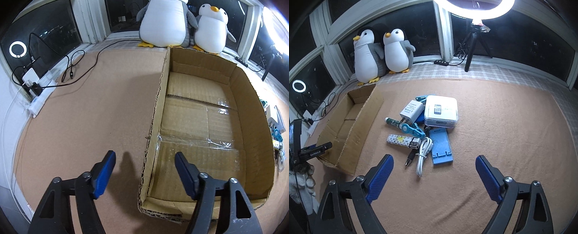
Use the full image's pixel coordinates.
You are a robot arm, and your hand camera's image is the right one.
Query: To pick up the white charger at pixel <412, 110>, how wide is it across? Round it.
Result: Around 2 inches.
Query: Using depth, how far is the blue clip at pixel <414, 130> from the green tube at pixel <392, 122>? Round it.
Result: Around 3 inches.
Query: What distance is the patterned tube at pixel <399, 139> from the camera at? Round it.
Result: Around 9 inches.
